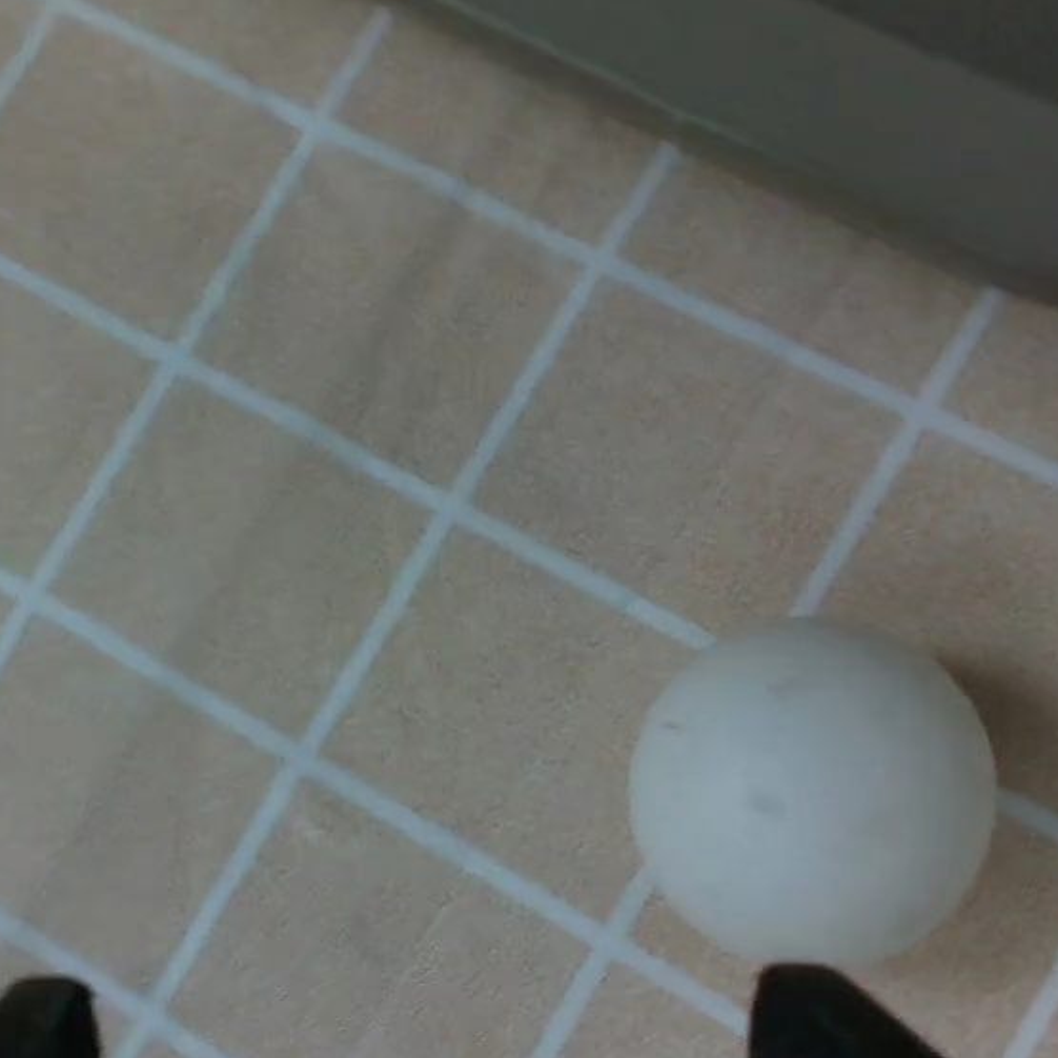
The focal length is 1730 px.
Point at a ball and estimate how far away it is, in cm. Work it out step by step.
Location: (816, 774)
Edge pixels: (629, 780), (996, 804)
Span in the image = √((996 - 629)² + (804 - 780)²) = 368 px
True span ≈ 3.9 cm
Depth = focal length × true span / span in the image = 1730 × 3.9 / 368 = 18.3 cm
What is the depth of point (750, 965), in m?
0.215
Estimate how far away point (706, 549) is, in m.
0.227
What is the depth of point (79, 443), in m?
0.249
